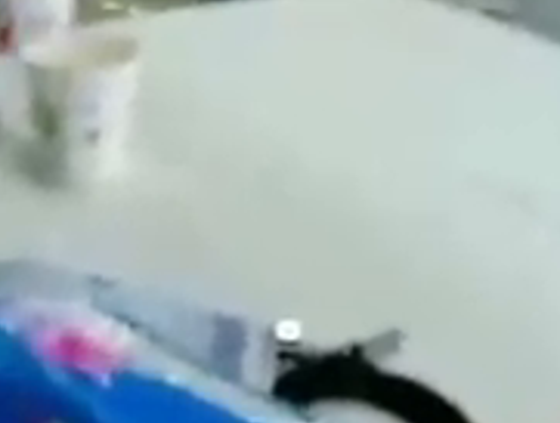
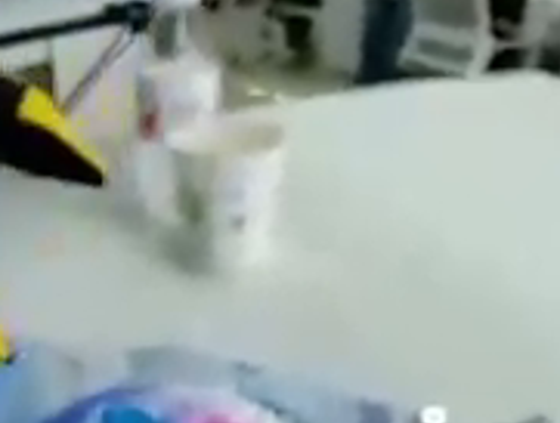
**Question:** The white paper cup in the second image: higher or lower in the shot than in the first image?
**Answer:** Lower.

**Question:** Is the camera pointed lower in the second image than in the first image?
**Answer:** No.

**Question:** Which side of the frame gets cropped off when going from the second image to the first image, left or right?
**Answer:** Left.

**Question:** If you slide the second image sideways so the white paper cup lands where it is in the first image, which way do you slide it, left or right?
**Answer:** Left.

